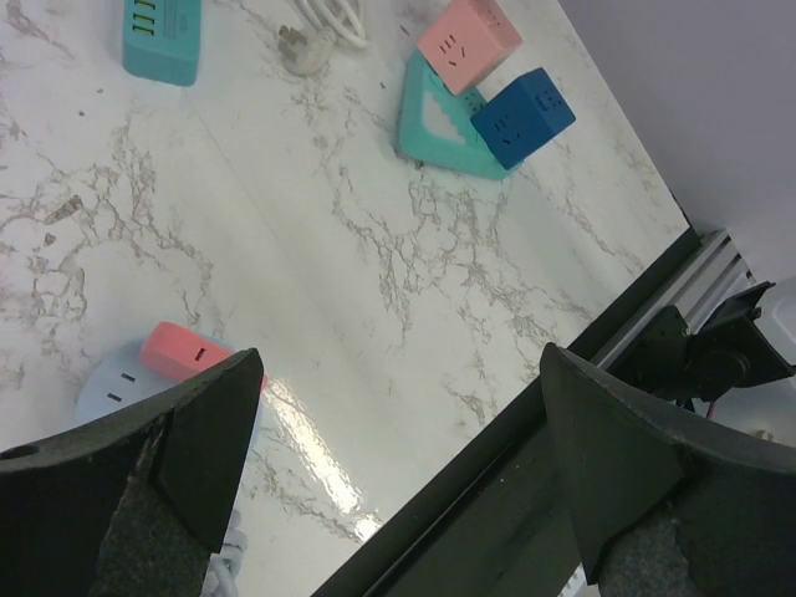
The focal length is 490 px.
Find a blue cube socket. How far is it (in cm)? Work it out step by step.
Position in the image: (529, 112)
Edge pixels: (487, 144), (557, 91)
Apparent size = √((557 − 487)² + (144 − 91)²) = 88 px
Actual size ≈ 7.7 cm
Distance = focal length × actual size ÷ apparent size = 490 × 7.7 ÷ 88 = 42.9 cm
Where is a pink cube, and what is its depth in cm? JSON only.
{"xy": [470, 37], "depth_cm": 40.9}
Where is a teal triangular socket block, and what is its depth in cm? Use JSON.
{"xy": [438, 136], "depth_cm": 41.4}
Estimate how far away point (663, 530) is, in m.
0.080
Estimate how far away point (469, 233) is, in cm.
46.5
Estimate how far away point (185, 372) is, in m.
0.251
